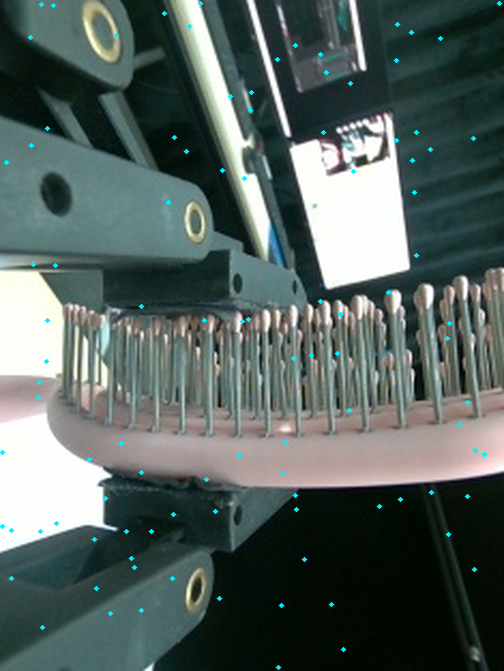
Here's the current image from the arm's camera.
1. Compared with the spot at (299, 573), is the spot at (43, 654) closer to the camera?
Yep
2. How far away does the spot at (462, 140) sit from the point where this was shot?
Estimated at 1.966 metres.
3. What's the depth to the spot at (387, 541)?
Looks like 1.192 metres.
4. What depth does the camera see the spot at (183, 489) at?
It's 0.086 metres away.
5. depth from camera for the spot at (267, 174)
It's 1.569 metres away.
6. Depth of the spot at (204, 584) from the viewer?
The camera is 0.079 metres from the spot at (204, 584).
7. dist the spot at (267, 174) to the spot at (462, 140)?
Close to 0.963 metres.
